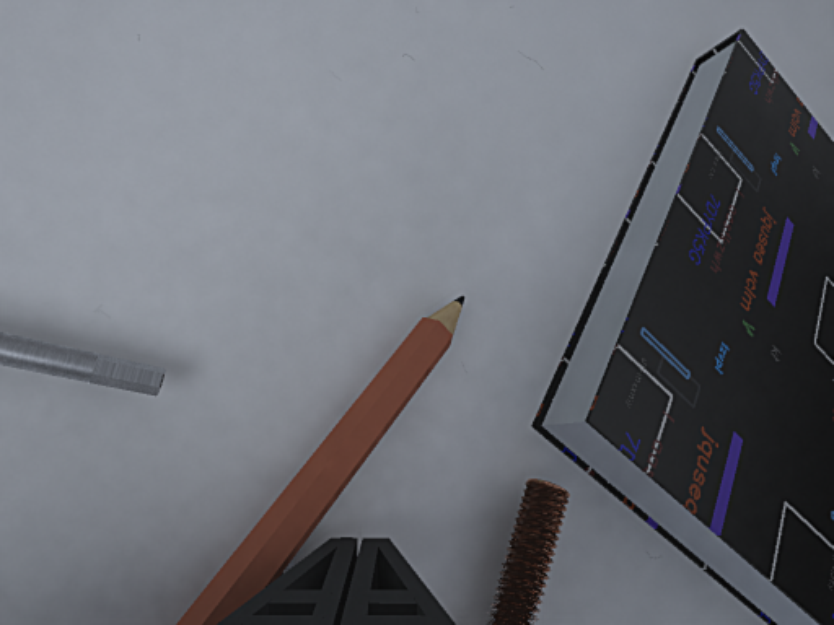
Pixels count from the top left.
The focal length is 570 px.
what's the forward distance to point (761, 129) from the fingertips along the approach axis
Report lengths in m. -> Looks like 0.099 meters.
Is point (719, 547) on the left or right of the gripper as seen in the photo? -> Pretty sure it's right.
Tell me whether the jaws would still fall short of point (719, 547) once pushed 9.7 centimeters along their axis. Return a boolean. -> False
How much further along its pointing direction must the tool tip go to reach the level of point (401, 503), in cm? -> Approximately 1.6 centimeters.
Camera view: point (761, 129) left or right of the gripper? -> Should be right.
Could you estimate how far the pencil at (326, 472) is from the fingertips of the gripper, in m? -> I estimate 0.020 meters.
